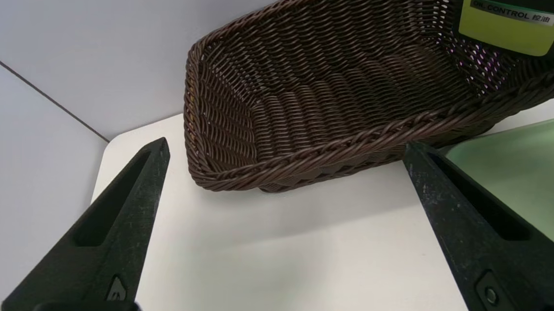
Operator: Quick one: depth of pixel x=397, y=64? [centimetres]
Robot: 36.2 centimetres.
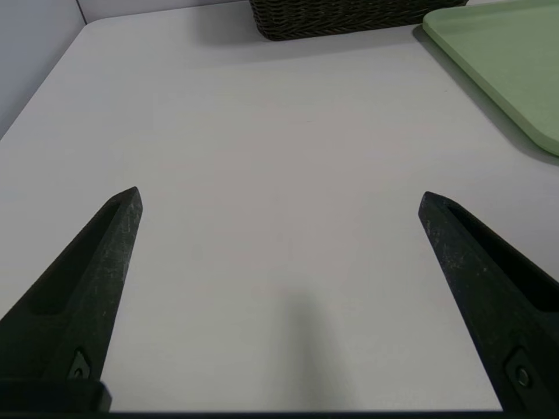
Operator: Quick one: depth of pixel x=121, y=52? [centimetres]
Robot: 44.8 centimetres.
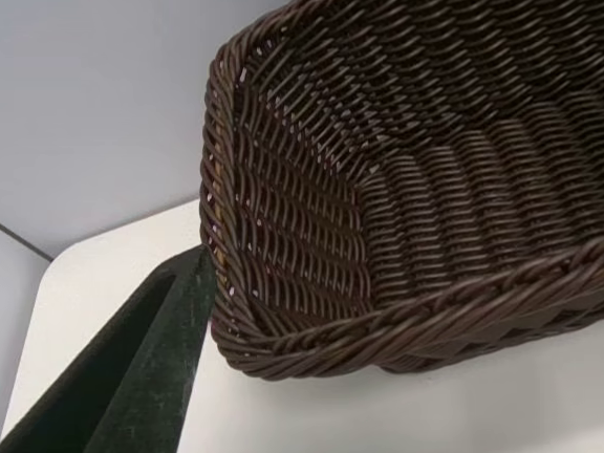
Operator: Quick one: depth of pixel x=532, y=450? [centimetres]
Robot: 26.8 centimetres.
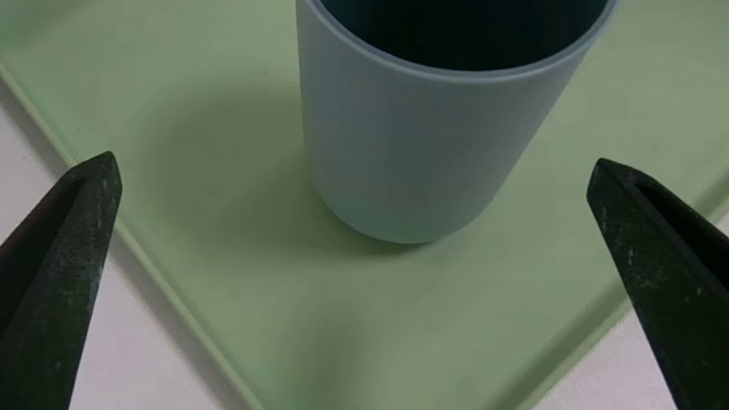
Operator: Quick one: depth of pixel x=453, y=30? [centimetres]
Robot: 19.9 centimetres.
